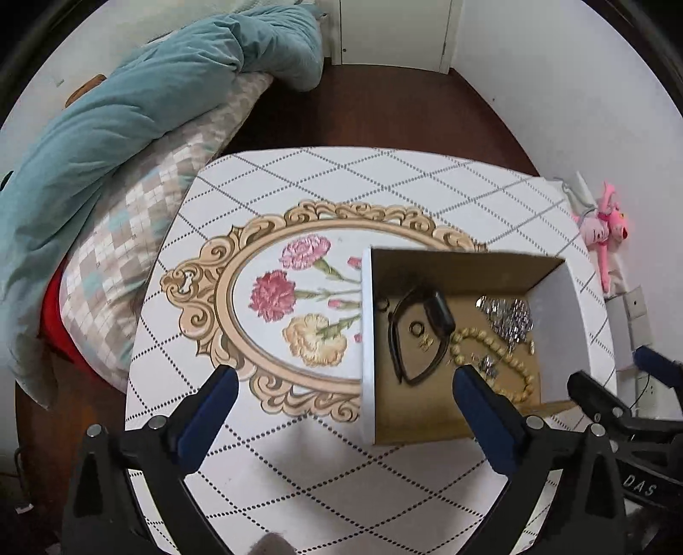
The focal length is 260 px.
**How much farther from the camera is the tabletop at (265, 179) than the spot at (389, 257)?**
0.119 meters

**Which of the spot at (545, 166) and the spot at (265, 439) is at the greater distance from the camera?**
the spot at (545, 166)

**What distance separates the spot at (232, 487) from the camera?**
0.161 meters

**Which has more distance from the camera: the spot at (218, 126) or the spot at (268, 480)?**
the spot at (218, 126)

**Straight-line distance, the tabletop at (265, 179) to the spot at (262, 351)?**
0.208 meters

